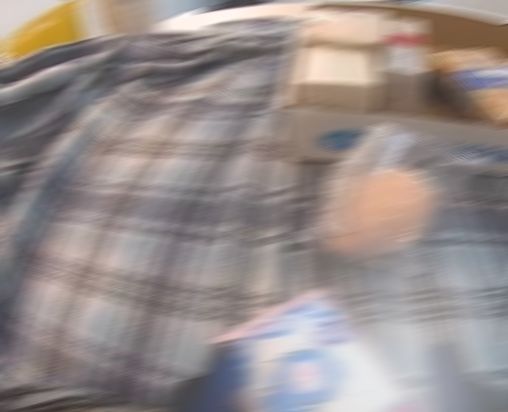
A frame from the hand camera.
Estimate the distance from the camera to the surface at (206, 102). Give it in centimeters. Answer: The distance between the lens and the surface at (206, 102) is 27.3 centimeters.
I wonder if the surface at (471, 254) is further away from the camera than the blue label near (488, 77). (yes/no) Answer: no
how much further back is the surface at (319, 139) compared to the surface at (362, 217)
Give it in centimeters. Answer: Seen from the camera, the surface at (319, 139) lies further off than the surface at (362, 217) by about 6.0 centimeters.
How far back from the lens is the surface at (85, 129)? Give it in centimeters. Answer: The depth of the surface at (85, 129) is 25.8 centimeters.
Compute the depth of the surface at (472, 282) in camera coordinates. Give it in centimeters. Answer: Relative to the camera, the surface at (472, 282) sits at a depth of 14.5 centimeters.
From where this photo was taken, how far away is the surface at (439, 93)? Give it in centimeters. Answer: The estimated depth of the surface at (439, 93) from the camera is 22.1 centimeters.
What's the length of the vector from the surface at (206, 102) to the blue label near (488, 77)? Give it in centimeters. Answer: Between the surface at (206, 102) and the blue label near (488, 77), the distance is 20.5 centimeters.
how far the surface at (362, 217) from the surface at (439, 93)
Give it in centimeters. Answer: The distance from the surface at (362, 217) to the surface at (439, 93) is 15.0 centimeters.
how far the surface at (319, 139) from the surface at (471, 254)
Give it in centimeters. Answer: The direct distance between the surface at (319, 139) and the surface at (471, 254) works out to 10.5 centimeters.
